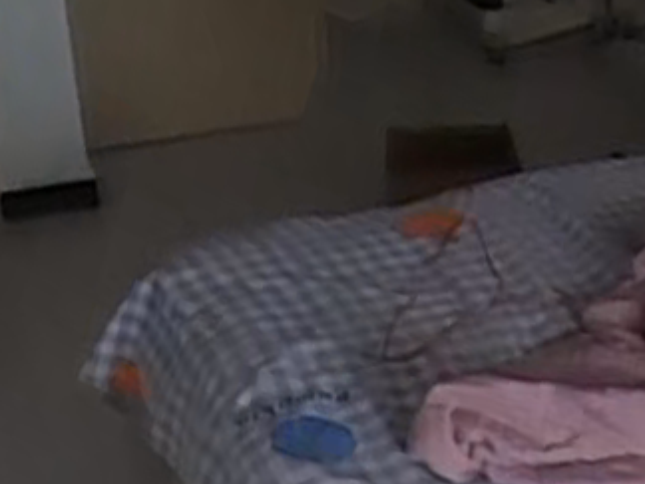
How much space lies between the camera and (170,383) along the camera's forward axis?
5.946 ft

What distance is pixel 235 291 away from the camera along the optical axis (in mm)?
1918

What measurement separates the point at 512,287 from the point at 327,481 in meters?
0.469

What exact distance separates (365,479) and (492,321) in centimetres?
34.6

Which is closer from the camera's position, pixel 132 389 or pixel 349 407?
pixel 349 407

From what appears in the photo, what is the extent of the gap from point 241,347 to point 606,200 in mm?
560

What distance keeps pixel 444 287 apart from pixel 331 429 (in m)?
0.335

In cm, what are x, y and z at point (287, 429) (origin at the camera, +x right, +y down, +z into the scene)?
(-4.2, 22.5, 165.6)

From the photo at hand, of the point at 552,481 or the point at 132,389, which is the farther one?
the point at 132,389

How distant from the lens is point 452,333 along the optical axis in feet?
5.789

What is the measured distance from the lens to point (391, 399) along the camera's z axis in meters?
1.677

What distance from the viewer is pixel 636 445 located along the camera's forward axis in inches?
60.00

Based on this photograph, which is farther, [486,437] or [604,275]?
[604,275]

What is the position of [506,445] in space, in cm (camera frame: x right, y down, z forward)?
(20.7, 23.0, 153.3)

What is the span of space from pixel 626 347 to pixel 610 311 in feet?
0.249

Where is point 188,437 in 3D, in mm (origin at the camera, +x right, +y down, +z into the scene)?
(-166, 243, 1726)

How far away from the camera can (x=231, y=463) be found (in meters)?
1.625

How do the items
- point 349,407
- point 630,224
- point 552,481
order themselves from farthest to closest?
1. point 630,224
2. point 349,407
3. point 552,481

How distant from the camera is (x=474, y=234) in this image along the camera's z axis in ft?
6.498

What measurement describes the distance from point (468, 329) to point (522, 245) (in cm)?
20.5

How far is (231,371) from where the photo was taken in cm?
174.6

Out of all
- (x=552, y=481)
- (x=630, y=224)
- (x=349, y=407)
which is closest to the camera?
(x=552, y=481)

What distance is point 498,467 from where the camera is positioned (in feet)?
5.026
